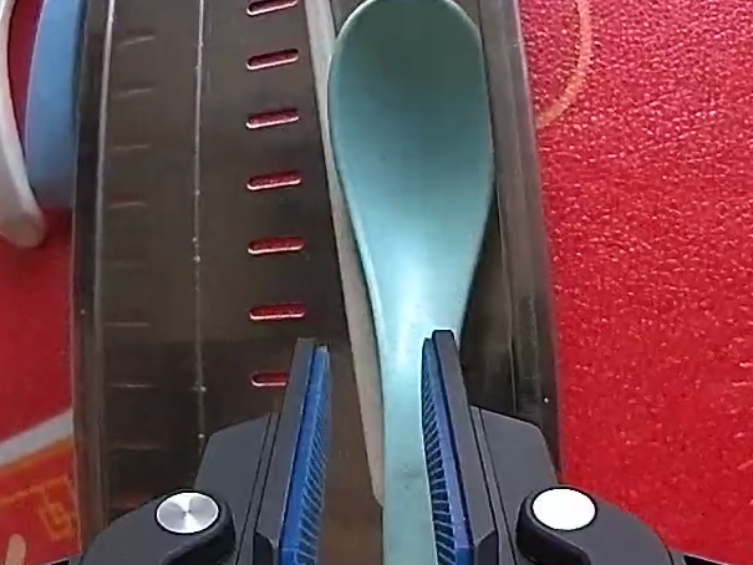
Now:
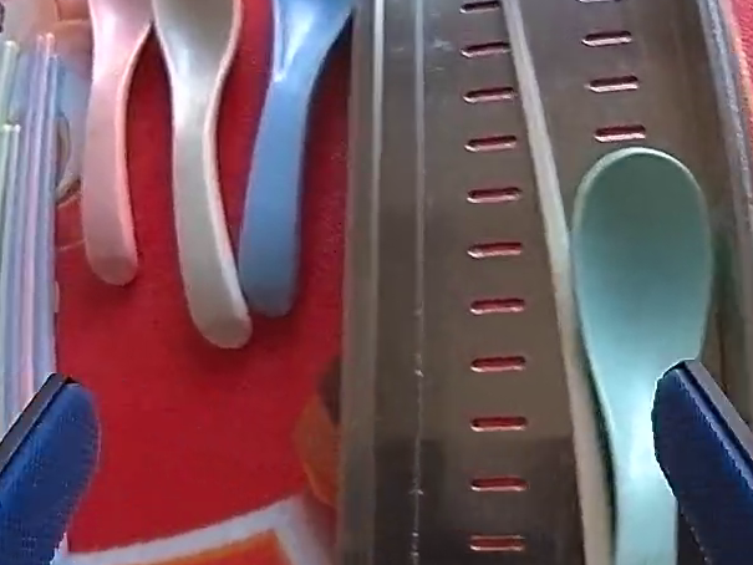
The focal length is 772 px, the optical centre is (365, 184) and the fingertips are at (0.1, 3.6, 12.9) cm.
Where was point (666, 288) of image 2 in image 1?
[441, 146]
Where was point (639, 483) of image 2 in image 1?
[404, 376]
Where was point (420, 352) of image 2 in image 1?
[197, 236]
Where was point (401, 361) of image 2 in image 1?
[163, 246]
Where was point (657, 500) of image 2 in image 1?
[416, 403]
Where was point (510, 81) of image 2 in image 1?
out of view
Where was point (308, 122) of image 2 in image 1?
[83, 9]
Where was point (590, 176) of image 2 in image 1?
[347, 23]
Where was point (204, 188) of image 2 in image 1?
out of view
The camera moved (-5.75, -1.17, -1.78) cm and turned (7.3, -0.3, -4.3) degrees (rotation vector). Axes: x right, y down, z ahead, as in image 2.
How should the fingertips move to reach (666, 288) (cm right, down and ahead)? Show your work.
Match in image 1: (441, 146)
Lens distortion: too large to triangulate
Estimated depth ≈ 17.9 cm
Right of the camera ≈ 7.4 cm
Down from the camera ≈ 2.6 cm
Offset = (right, down, depth) - fingertips = (7.4, 2.6, 17.9) - (0.1, 3.6, 12.9) = (7.3, -1.0, 5.0) cm
Would closing now pinch that exact spot? no
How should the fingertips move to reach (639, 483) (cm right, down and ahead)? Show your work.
Match in image 1: (404, 376)
Lens distortion: too large to triangulate
Estimated depth ≈ 16.0 cm
Right of the camera ≈ 6.3 cm
Down from the camera ≈ 6.9 cm
Offset = (right, down, depth) - fingertips = (6.3, 6.9, 16.0) - (0.1, 3.6, 12.9) = (6.2, 3.3, 3.1) cm
Would closing now pinch that exact spot? no
